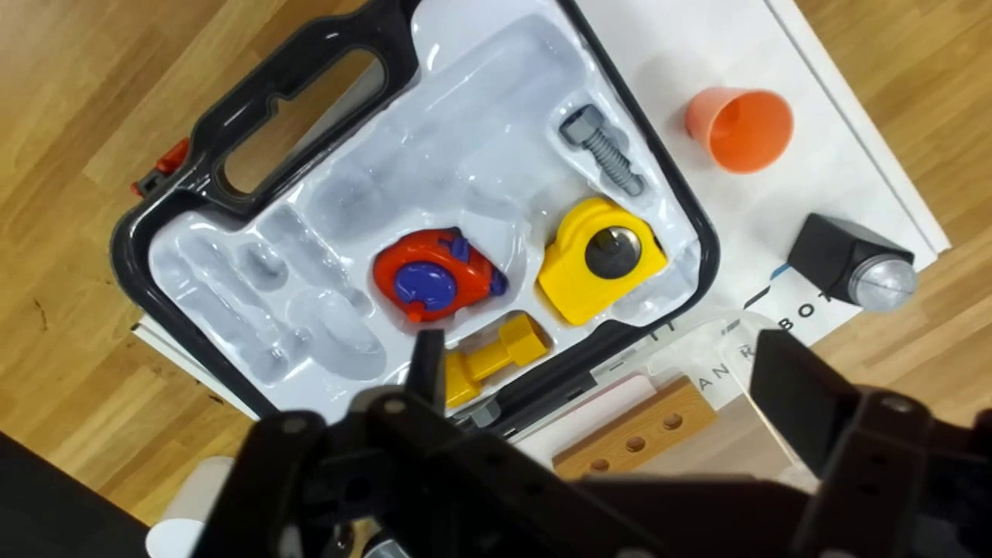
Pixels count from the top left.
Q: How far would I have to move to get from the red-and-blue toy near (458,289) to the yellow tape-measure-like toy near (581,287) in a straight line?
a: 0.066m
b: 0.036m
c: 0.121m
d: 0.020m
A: a: 0.066m
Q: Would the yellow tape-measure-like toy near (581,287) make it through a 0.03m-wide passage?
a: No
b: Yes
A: a: No
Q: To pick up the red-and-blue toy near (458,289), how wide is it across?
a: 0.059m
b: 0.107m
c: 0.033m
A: a: 0.059m
